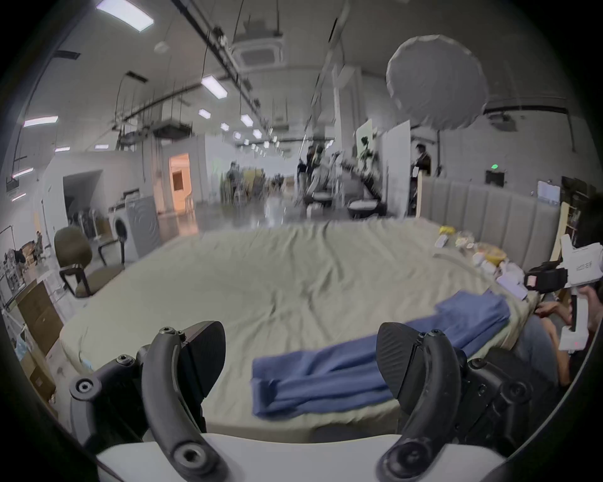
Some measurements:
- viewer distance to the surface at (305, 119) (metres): 6.62
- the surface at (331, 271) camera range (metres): 0.61
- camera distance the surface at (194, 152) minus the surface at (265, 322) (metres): 5.30
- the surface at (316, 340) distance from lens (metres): 0.35
